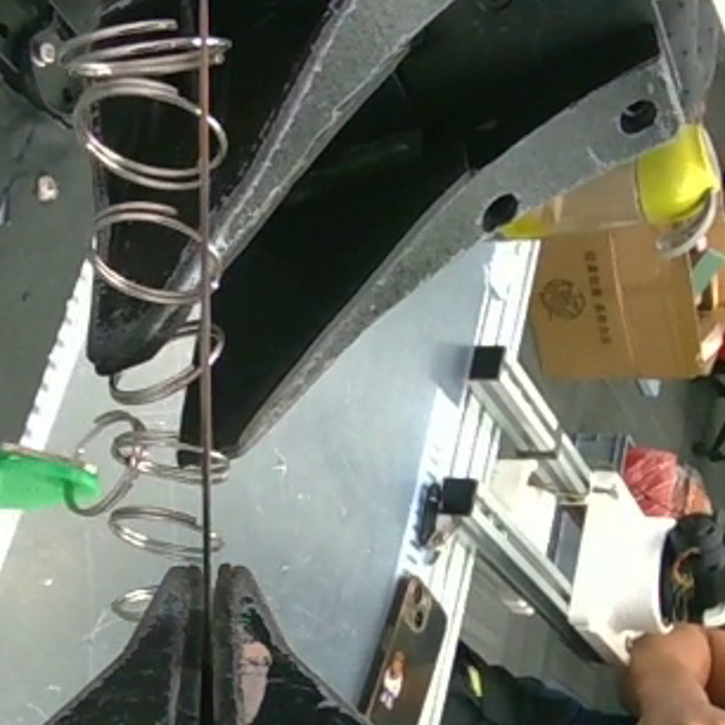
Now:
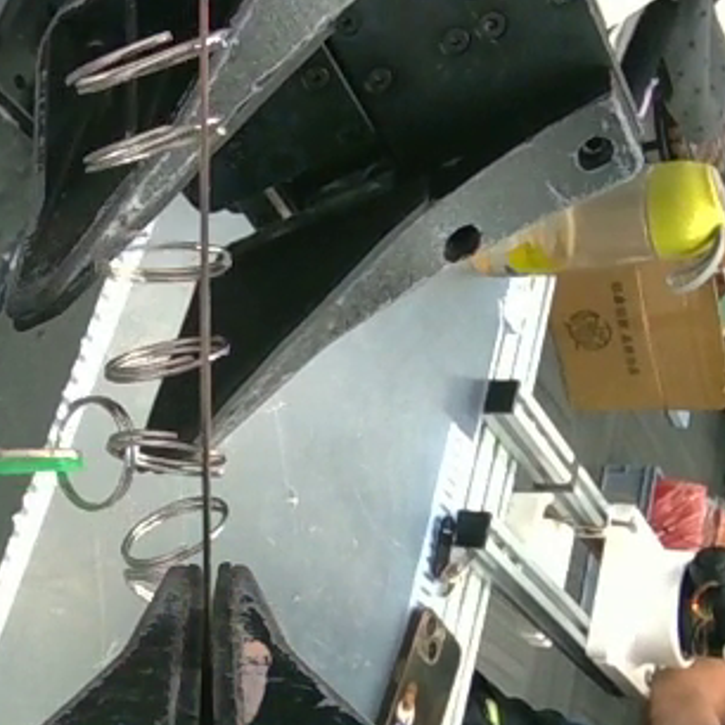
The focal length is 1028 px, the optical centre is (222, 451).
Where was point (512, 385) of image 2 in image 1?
[498, 350]
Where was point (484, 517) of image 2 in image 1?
[470, 484]
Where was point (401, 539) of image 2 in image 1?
[388, 506]
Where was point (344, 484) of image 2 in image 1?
[332, 451]
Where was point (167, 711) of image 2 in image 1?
on the gripper
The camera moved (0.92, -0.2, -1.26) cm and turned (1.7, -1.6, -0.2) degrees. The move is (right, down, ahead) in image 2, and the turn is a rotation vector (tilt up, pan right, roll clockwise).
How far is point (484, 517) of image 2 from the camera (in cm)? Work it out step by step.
Match in image 1: (470, 484)
Lens distortion: small
Corrected for the turn = (470, 484) rotated by (-1.7, 1.6, 0.2) degrees = (501, 516)
Shift in x = 501 - 484 = 17 px
Pixels from centre = 501 - 222 = 279 px
Depth = (focal length × move right - pixels from centre × move ahead) / shift = (1028 × 0.92 - 279 × (-1.26)) / 17 = (945.76 - (-351.54)) / 17 = 1297.3 / 17 = 76.3 cm
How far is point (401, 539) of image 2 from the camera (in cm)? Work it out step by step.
Match in image 1: (388, 506)
Lens distortion: small
Corrected for the turn = (388, 506) rotated by (-1.7, 1.6, 0.2) degrees = (418, 538)
Shift in x = 418 - 401 = 17 px
Pixels from centre = 418 - 222 = 196 px
Depth = (focal length × move right - pixels from centre × move ahead) / shift = (1028 × 0.92 - 196 × (-1.26)) / 17 = (945.76 - (-246.96)) / 17 = 1192.72 / 17 = 70.2 cm
